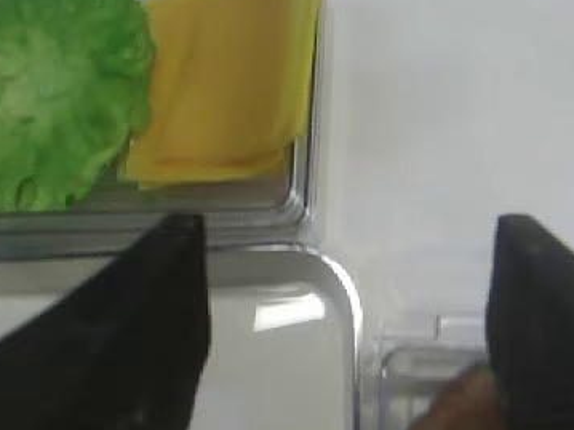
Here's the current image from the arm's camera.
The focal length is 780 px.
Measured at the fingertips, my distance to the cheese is 21 centimeters.
